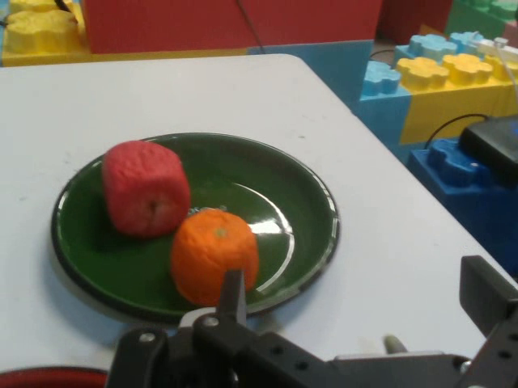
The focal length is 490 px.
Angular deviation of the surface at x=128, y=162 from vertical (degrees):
83
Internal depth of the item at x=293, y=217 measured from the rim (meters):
0.032
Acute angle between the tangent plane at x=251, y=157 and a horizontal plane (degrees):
51
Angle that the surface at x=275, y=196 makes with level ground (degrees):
36
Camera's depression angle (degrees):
38
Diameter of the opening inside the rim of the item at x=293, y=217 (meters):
0.213
